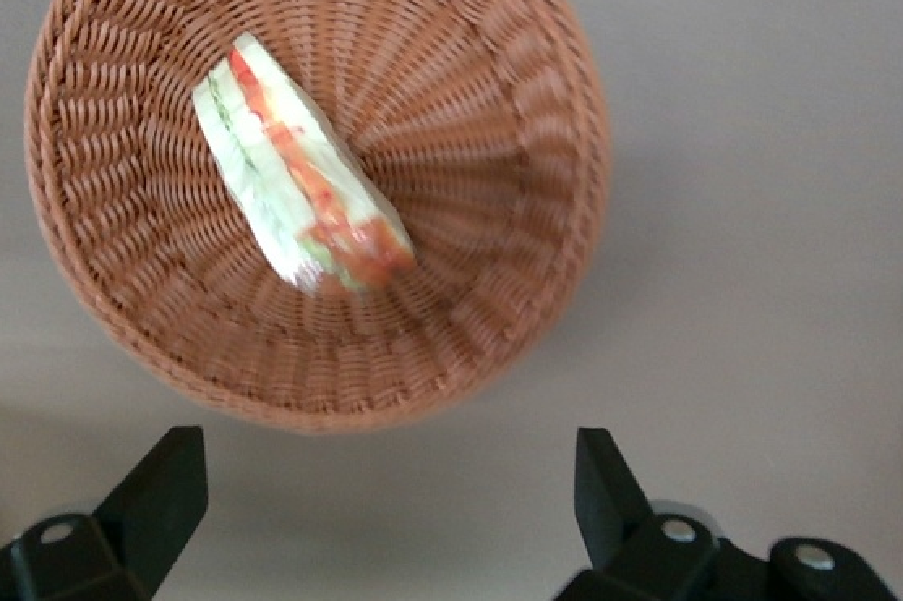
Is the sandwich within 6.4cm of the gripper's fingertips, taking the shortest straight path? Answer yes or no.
No.
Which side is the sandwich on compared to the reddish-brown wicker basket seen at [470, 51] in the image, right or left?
Left.
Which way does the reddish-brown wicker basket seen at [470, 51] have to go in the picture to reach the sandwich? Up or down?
Down.
